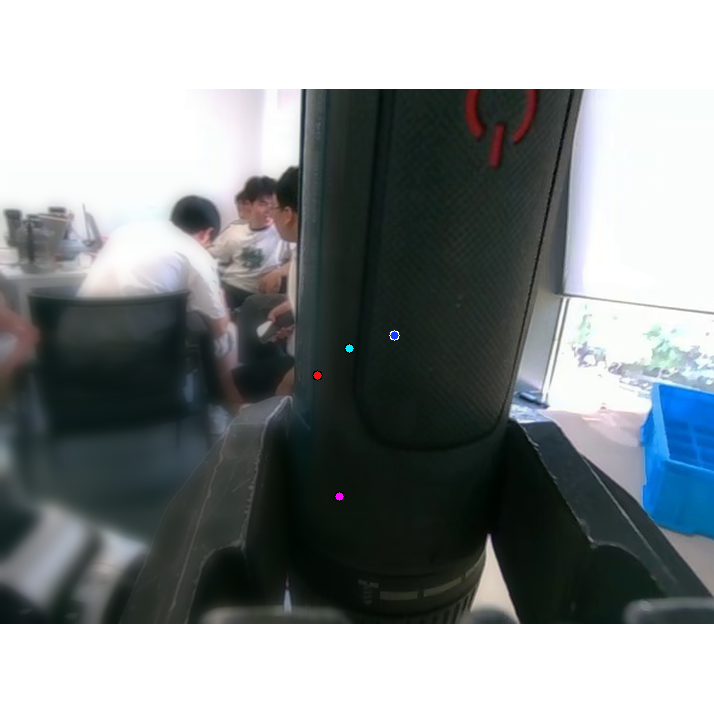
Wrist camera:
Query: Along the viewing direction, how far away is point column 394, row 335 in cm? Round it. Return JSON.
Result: {"estimate_cm": 6}
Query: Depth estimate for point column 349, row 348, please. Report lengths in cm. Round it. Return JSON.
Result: {"estimate_cm": 6}
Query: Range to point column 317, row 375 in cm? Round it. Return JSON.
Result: {"estimate_cm": 7}
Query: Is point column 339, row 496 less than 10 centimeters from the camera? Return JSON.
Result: {"estimate": true}
